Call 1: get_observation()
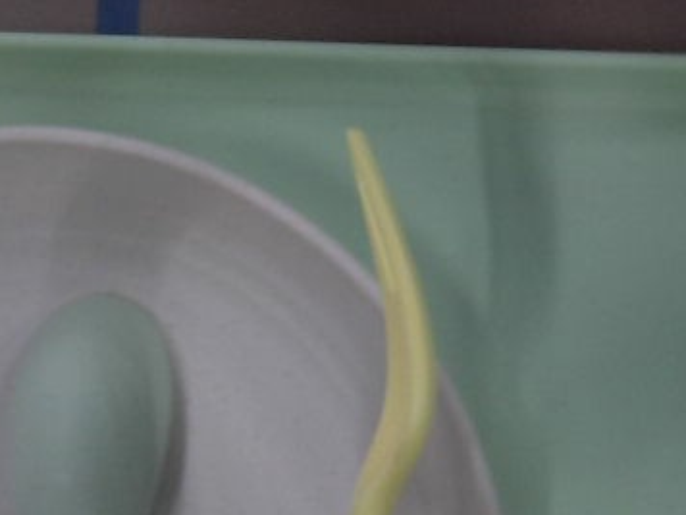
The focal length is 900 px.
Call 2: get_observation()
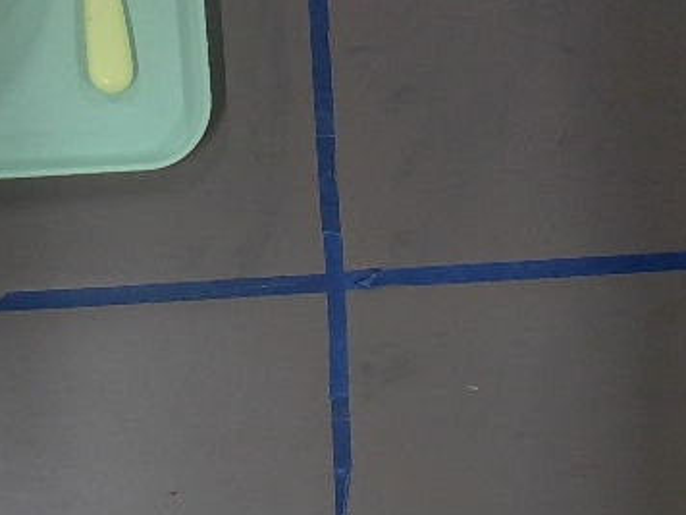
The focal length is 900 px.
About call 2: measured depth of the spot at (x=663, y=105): 19.2 in
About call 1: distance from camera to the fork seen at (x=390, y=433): 6.0 in
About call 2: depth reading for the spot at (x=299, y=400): 18.7 in
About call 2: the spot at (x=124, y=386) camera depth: 18.3 in
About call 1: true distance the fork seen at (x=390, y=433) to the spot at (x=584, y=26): 4.5 in
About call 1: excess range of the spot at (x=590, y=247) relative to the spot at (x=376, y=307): 1.1 in
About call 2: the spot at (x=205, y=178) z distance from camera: 18.4 in
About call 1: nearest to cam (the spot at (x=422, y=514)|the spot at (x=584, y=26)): The spot at (x=422, y=514)
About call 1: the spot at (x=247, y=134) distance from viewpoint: 8.3 in
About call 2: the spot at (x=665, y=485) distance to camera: 19.4 in
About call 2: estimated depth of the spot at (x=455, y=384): 19.0 in
